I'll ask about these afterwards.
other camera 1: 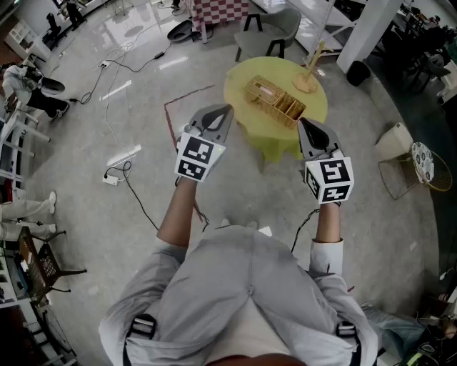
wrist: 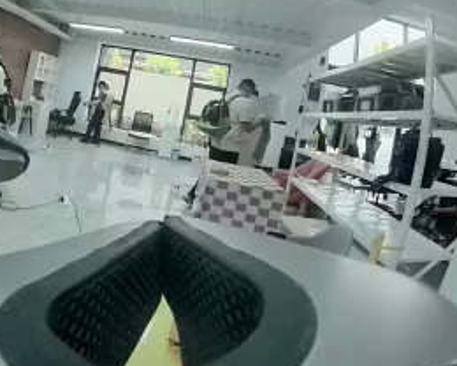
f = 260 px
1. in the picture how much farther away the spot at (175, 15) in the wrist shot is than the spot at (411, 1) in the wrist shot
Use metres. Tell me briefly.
About 1.78m.
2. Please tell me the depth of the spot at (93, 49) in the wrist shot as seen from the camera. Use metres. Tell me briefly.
About 4.31m.
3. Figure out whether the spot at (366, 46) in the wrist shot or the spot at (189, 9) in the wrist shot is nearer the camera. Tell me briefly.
The spot at (189, 9) in the wrist shot.
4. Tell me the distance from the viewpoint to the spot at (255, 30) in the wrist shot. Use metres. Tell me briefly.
Looks like 4.03m.
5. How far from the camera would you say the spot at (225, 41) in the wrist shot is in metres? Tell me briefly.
Roughly 4.43m from the viewpoint.
